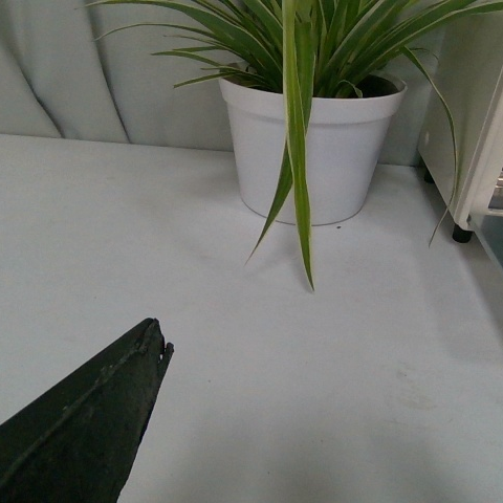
What vertical offset, in the gripper frame, lies between the oven and the gripper's approach axis, in mm? -> Up: 30 mm
how far left or right do the fingers have to go to be in line with the oven
[mm] -> Right: 145 mm
